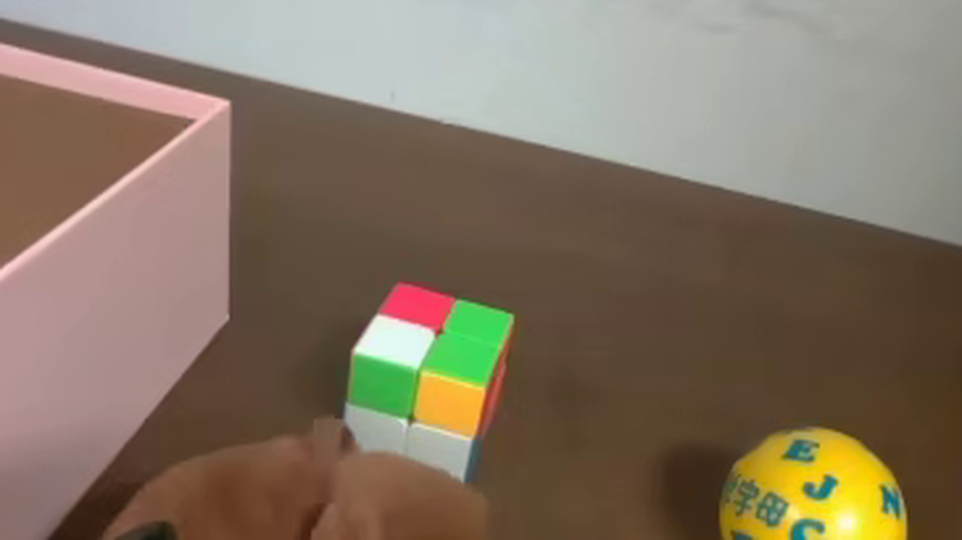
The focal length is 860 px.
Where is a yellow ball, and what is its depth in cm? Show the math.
Pixel: (810, 499)
Edge pixels: (720, 521), (905, 521)
Size in the image = 905 - 720 = 185 px
True size ≈ 6.2 cm
Depth = focal length × true size / size in the image = 860 × 6.2 / 185 = 28.8 cm
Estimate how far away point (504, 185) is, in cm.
55.4
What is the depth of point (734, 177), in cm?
63.4
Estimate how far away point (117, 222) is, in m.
0.263
